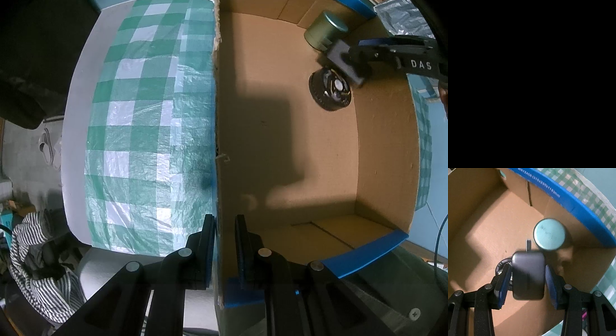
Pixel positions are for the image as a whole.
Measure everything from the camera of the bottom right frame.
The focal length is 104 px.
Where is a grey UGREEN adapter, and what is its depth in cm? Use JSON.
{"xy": [528, 275], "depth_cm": 12.2}
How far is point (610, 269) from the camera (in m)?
0.175
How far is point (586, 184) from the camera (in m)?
0.517
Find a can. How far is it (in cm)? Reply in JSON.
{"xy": [549, 234], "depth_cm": 12.4}
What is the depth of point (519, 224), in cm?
19.5
